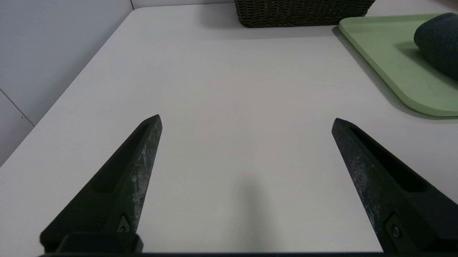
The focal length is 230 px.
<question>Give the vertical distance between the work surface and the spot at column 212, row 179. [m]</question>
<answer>0.000</answer>
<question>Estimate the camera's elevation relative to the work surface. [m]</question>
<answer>0.174</answer>
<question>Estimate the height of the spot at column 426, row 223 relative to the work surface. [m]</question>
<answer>0.109</answer>
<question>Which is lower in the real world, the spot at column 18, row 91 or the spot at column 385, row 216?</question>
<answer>spot at column 18, row 91</answer>
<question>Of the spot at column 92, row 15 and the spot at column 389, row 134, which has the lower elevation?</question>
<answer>spot at column 389, row 134</answer>
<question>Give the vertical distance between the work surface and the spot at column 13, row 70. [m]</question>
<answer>0.051</answer>
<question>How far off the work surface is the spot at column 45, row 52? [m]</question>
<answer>0.044</answer>
